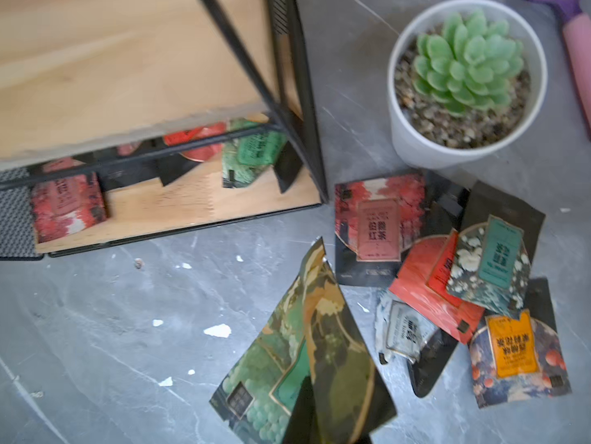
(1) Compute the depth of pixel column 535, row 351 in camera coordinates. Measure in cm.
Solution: Around 21.1 cm.
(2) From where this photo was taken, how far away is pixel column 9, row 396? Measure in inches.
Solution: Around 12.2 in.
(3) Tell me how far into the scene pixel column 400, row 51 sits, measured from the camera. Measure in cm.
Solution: Around 17.2 cm.
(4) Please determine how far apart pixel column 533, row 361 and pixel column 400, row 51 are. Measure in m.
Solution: Around 0.252 m.
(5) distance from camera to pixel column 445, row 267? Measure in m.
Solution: Around 0.212 m.
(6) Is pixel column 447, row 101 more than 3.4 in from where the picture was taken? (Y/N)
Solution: Y.
